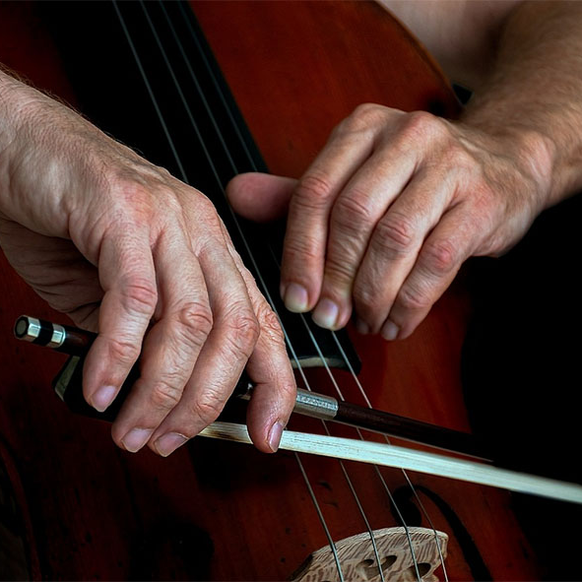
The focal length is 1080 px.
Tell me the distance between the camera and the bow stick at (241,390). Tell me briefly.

The bow stick at (241,390) sits about 390 millimeters away.

